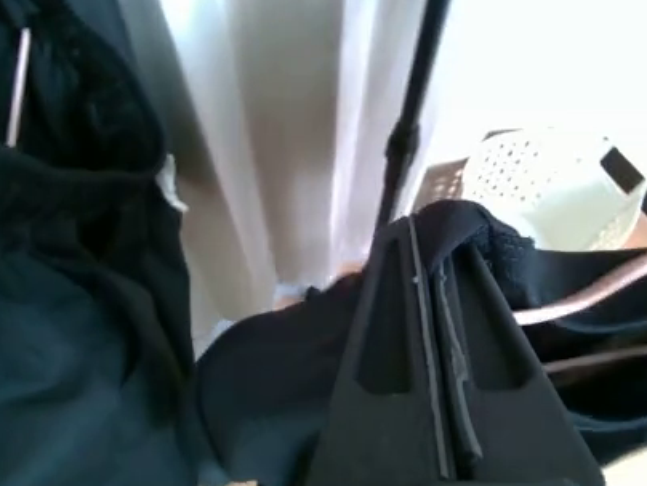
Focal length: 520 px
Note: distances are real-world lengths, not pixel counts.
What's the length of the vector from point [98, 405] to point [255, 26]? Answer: Approximately 438 mm.
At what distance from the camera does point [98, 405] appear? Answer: Roughly 283 mm from the viewpoint.
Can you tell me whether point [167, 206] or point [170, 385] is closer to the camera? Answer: I'd say point [170, 385].
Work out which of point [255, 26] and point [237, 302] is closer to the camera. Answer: Point [255, 26] is nearer.
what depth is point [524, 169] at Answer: Roughly 1302 mm from the viewpoint.
